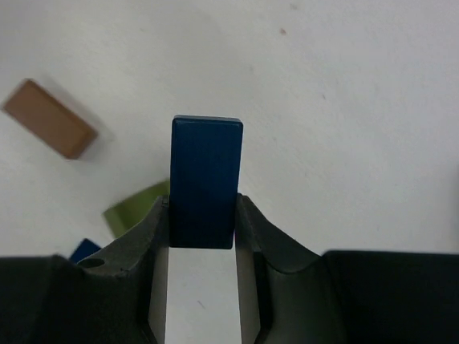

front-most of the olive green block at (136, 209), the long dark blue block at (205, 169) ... the long dark blue block
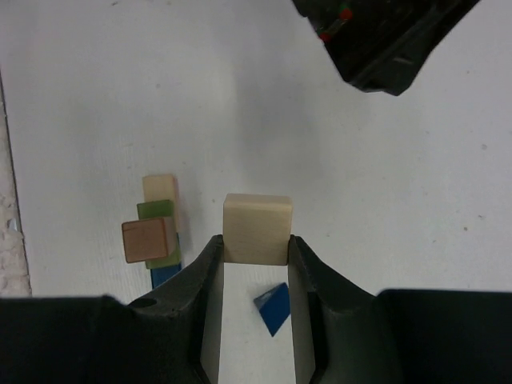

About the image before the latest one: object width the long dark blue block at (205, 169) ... 2.8 cm
